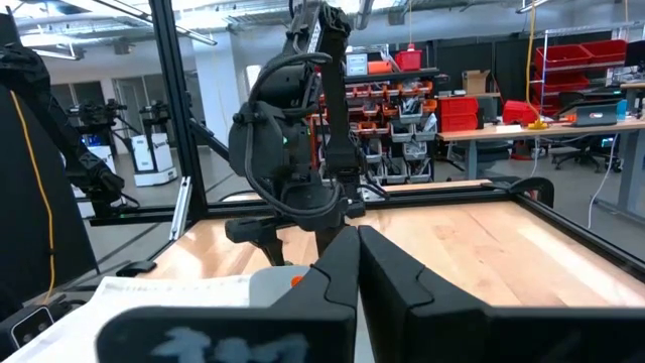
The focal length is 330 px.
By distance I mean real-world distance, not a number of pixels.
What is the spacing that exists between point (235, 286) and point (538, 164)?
4211mm

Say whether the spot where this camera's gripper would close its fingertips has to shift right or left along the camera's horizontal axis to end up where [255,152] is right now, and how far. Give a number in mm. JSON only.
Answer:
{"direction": "left", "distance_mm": 80}

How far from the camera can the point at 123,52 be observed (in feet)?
14.674

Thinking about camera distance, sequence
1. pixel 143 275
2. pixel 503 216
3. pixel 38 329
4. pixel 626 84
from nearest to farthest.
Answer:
pixel 38 329 < pixel 143 275 < pixel 503 216 < pixel 626 84

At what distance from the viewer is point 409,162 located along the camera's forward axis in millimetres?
2157

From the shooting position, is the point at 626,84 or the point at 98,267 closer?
the point at 98,267

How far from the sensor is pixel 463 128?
7.274 ft

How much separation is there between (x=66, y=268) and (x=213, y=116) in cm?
326.3

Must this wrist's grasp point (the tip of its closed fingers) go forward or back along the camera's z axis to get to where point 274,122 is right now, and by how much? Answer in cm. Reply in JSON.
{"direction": "forward", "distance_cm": 21.5}

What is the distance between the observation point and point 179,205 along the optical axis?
69.7cm

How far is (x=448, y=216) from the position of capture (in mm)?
645

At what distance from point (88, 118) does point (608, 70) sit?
209.82 inches

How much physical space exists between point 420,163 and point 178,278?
1880mm

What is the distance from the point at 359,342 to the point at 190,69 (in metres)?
5.141

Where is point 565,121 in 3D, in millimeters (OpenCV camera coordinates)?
(1627, -411, 2168)

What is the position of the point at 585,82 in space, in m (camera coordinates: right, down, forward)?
(2.891, -1.112, 3.567)

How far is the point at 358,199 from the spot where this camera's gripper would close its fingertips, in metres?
0.613

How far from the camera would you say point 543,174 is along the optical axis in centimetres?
343.1

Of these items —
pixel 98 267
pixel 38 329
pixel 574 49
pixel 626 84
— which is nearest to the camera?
pixel 38 329

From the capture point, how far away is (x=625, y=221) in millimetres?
2330

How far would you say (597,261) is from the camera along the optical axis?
44.1 cm

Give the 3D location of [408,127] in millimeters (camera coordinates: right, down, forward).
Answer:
(545, -354, 2098)

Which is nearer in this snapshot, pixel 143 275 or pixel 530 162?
pixel 143 275

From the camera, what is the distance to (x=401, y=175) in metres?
2.151

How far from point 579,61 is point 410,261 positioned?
15.258 feet

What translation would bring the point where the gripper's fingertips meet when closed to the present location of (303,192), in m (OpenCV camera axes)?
(-0.034, -0.008, 0.263)

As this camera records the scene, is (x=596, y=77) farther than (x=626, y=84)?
Yes
